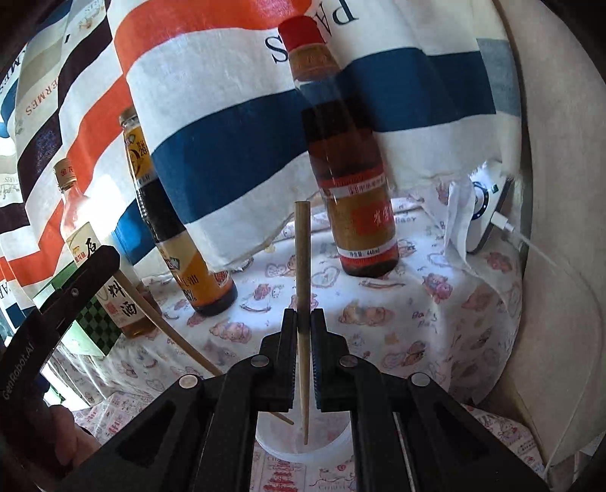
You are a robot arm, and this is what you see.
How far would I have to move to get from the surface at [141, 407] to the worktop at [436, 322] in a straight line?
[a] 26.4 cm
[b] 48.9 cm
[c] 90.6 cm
[b]
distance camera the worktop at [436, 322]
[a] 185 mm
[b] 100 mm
[a]
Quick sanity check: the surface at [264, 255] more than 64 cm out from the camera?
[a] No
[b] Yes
[a]
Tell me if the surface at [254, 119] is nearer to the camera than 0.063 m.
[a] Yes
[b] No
[b]
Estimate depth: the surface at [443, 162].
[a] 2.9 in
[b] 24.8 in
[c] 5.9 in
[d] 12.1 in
[c]
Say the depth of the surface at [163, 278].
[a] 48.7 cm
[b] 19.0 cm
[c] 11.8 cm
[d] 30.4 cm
[d]
